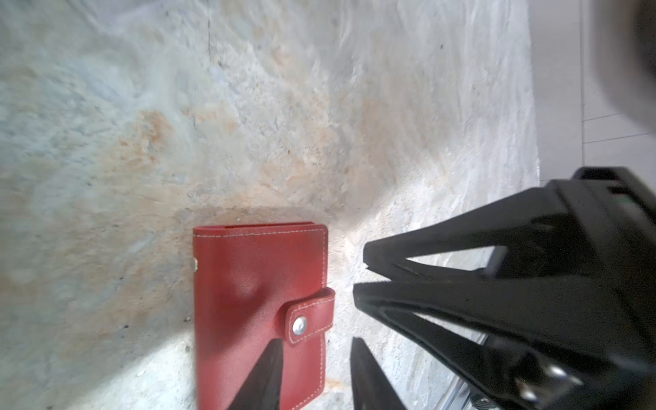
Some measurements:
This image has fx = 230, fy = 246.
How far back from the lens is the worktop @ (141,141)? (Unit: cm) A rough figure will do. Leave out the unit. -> 10
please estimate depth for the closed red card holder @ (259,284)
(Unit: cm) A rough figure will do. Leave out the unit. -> 12
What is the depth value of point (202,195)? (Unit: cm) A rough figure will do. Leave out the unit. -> 11
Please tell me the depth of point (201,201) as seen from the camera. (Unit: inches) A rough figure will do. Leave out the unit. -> 4
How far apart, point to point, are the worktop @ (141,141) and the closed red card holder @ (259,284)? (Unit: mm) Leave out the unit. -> 81
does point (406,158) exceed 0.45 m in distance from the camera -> Nope
